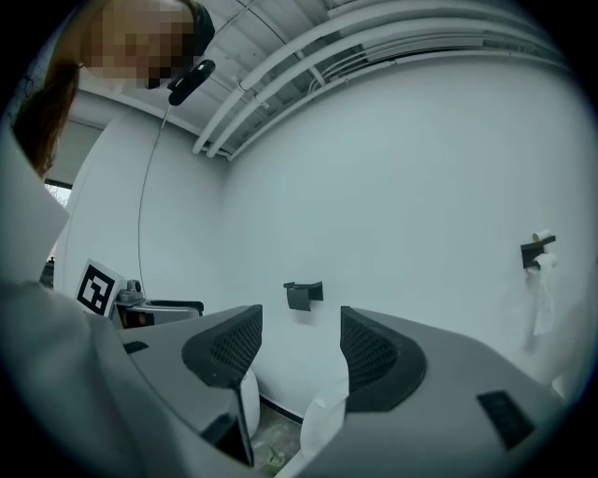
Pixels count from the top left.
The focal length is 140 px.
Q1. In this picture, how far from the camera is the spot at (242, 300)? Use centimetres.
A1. About 102.7 cm.

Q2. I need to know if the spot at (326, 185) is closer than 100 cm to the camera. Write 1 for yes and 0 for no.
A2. 1

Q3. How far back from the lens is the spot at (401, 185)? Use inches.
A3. About 20.8 in.

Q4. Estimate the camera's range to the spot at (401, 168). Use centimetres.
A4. About 53.2 cm.

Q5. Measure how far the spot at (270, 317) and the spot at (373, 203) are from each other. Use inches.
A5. About 35.1 in.

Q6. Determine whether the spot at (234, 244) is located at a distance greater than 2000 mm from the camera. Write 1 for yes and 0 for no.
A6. 0

